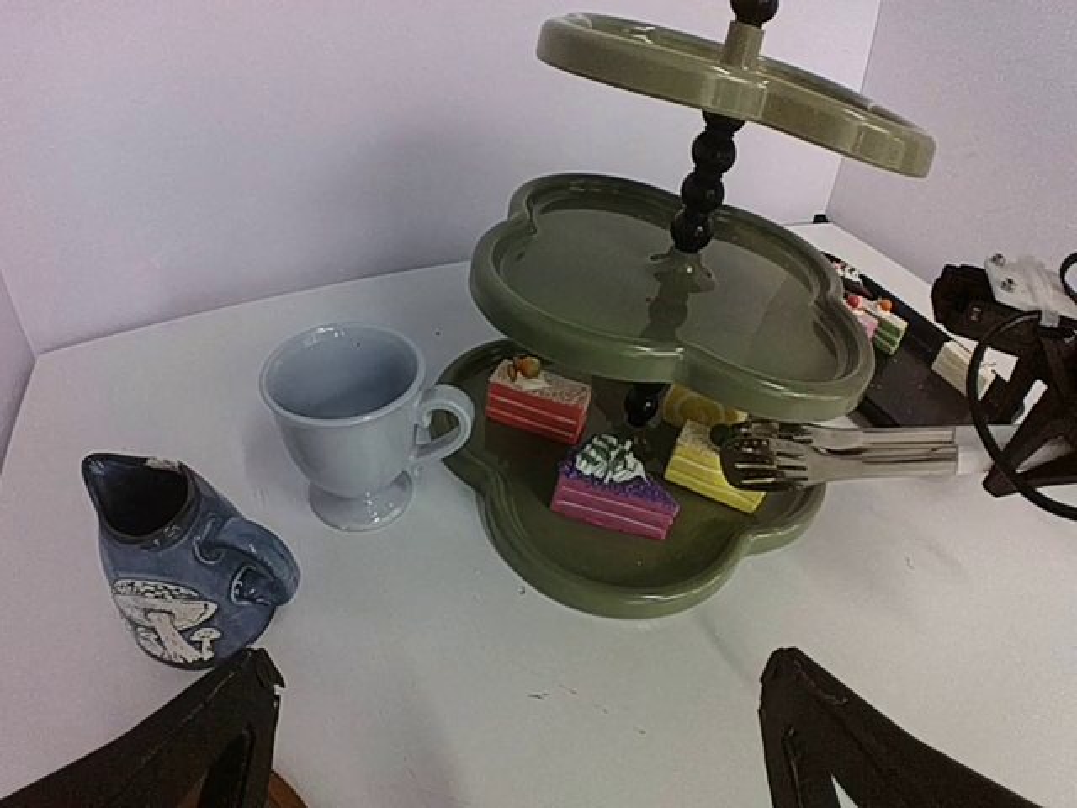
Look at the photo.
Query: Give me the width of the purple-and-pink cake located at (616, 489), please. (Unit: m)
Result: 0.070
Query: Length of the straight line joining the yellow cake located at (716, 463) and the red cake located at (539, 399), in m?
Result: 0.120
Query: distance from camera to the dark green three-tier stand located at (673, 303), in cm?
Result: 27.6
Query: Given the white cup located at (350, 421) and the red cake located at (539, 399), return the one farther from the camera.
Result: red cake
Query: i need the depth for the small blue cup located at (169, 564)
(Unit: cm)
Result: 21.0
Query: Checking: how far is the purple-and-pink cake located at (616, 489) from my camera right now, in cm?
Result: 31.9
